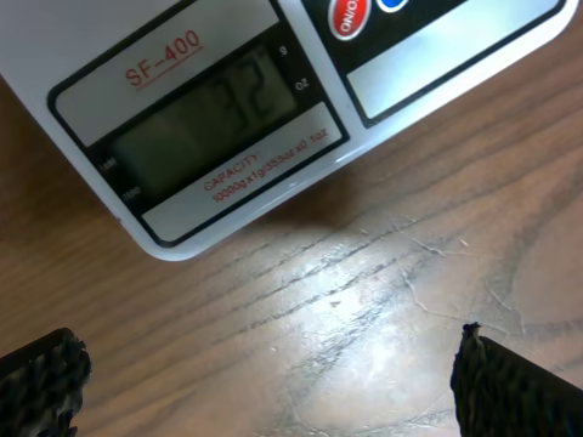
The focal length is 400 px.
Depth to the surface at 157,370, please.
15.2 centimeters
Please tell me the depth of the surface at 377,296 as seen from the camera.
15.2 centimeters
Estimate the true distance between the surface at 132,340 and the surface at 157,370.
1.6 centimeters
